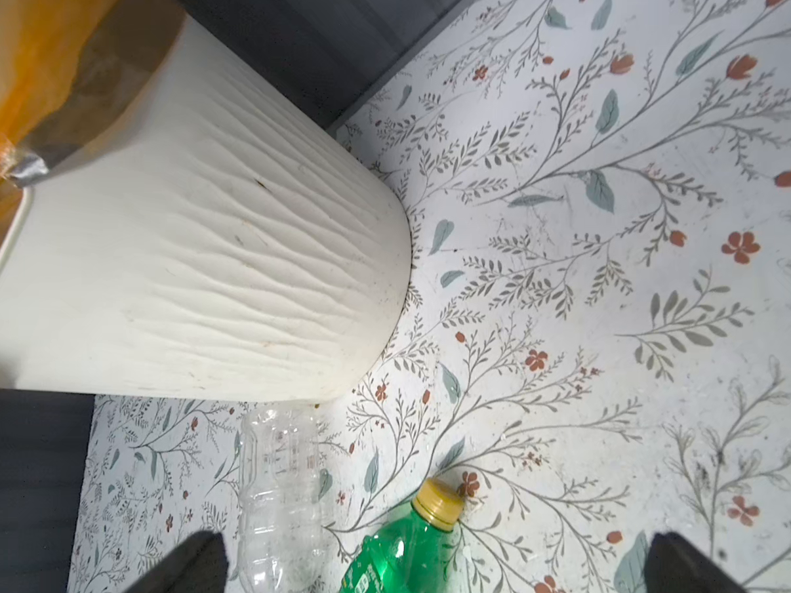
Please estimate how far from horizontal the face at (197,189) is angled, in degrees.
81
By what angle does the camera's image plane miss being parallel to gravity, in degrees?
44
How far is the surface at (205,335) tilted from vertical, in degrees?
5
